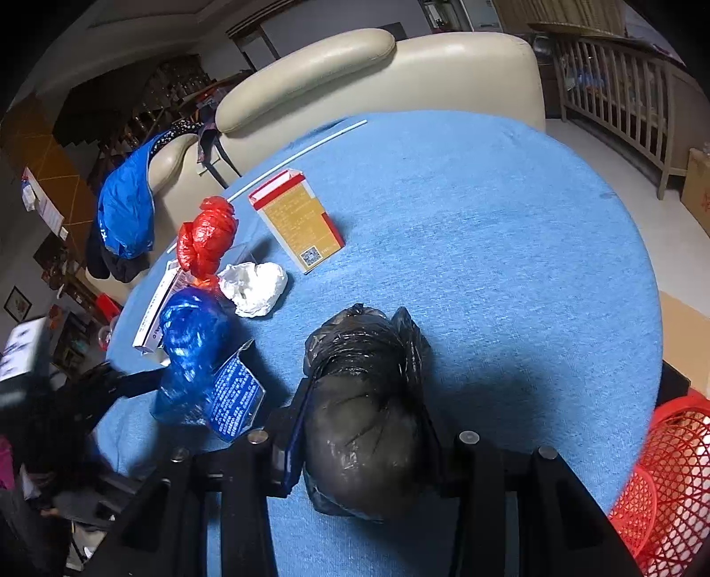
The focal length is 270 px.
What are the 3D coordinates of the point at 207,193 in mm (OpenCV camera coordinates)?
(-507, -399, 753)

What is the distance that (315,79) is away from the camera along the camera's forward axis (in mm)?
462

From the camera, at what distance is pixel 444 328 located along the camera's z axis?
0.531 feet

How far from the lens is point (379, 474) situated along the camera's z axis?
78 millimetres

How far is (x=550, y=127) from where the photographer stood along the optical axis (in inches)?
54.30

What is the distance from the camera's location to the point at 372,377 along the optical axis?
0.347 feet

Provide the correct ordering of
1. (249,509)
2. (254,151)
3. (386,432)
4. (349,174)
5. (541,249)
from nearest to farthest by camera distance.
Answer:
(249,509) < (386,432) < (541,249) < (349,174) < (254,151)

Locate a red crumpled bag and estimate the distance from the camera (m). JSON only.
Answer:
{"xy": [206, 235], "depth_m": 0.227}

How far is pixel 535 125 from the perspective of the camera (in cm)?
49.1

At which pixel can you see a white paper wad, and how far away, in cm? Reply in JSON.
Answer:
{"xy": [255, 286], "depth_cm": 22.2}

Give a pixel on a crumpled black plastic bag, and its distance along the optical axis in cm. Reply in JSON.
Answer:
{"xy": [368, 399], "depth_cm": 9.7}

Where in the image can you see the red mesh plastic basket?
(669,465)

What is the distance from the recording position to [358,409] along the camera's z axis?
0.305 feet

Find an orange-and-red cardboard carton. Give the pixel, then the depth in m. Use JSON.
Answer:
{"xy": [297, 221], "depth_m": 0.211}

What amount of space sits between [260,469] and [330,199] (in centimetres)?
31.6

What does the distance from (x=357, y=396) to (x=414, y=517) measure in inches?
3.01

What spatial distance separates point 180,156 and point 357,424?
100.7 cm

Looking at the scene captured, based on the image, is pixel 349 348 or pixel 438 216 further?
pixel 438 216

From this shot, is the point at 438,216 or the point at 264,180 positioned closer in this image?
the point at 438,216

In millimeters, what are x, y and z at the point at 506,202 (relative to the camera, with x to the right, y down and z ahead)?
(132, -98, 204)

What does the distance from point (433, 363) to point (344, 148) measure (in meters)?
0.446

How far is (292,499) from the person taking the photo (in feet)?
0.434
